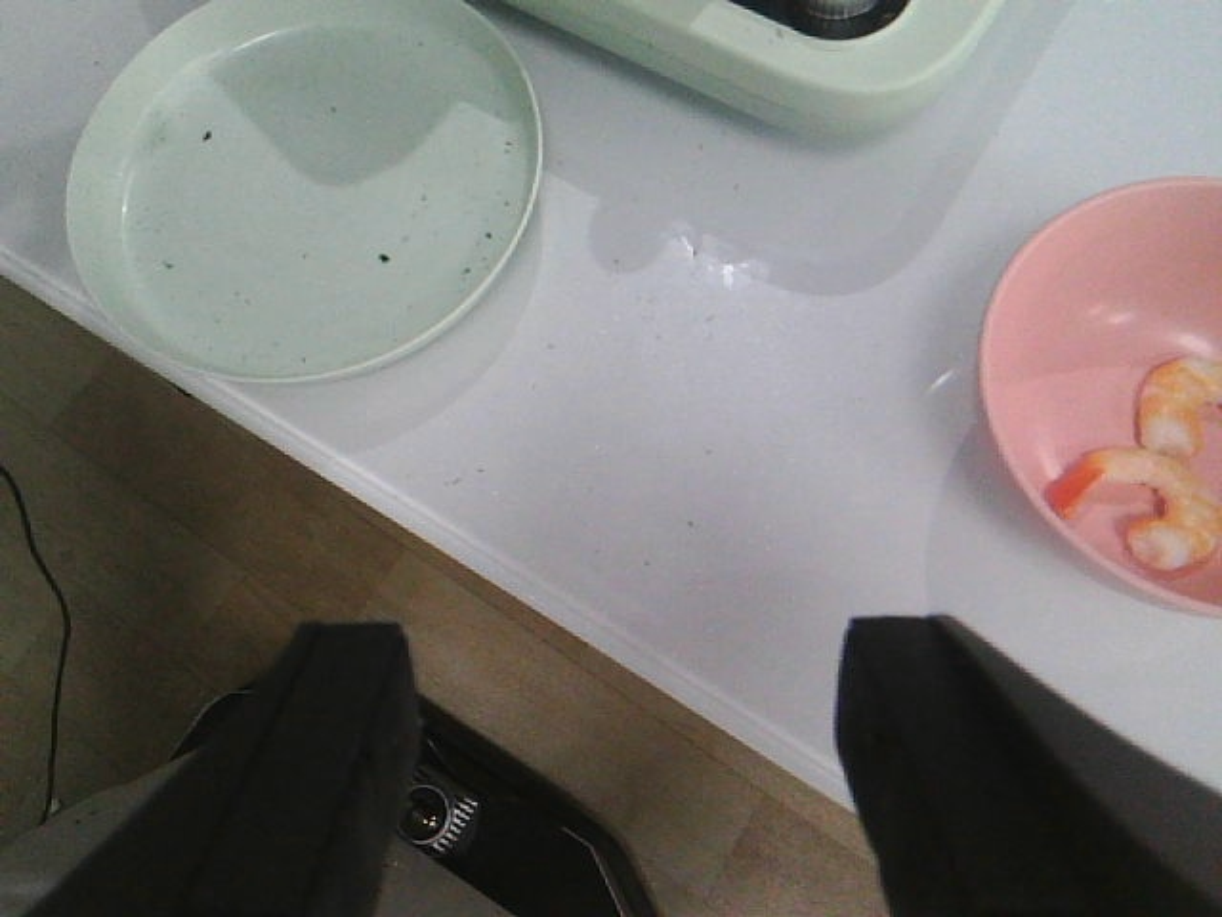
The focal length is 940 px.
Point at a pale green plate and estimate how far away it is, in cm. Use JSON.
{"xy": [302, 182], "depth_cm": 37.9}
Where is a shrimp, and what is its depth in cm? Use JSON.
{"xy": [1186, 383], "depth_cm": 31.9}
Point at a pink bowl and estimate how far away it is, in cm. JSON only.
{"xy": [1114, 291], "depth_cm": 31.5}
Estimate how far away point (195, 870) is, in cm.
8.1
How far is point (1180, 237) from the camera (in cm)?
30.1
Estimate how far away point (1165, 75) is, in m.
0.374
